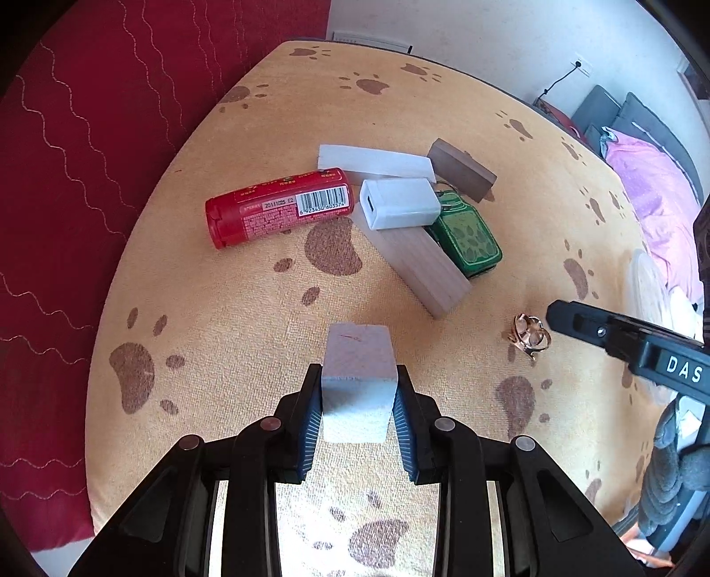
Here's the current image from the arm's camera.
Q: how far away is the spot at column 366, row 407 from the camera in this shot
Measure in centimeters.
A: 10.6 cm.
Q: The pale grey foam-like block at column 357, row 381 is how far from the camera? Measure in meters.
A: 0.101 m.
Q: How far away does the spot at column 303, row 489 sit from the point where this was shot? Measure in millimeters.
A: 125 mm.
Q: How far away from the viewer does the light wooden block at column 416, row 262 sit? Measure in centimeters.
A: 16.2 cm.
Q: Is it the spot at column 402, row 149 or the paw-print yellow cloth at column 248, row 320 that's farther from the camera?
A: The spot at column 402, row 149.
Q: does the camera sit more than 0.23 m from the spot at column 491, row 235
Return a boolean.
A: False
